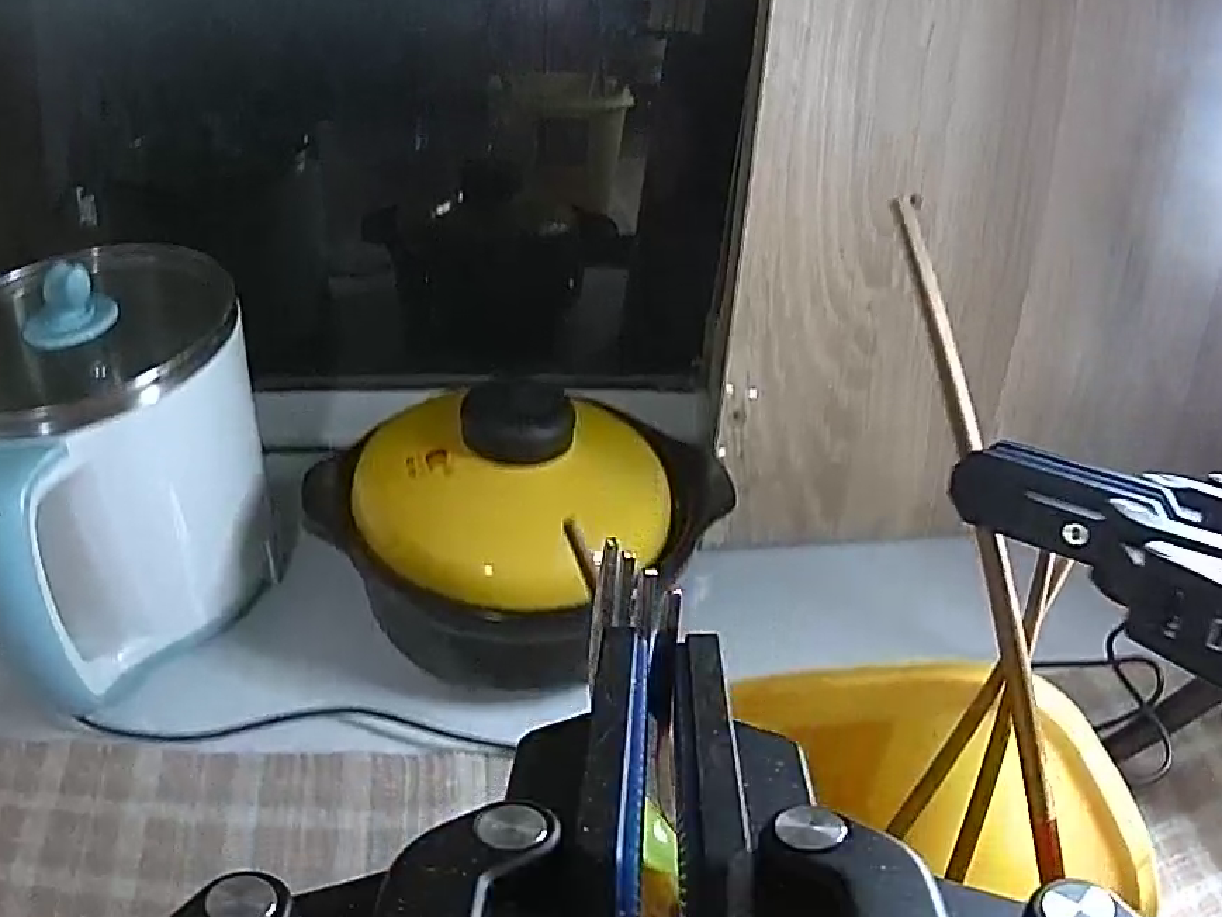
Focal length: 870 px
If the wooden board at (999, 34) is the target, which direction of camera turn would worsen the aim, left or right?
left
Because of the yellow bin at (865, 726), which side of the frame is the risky lane, right or left?
right
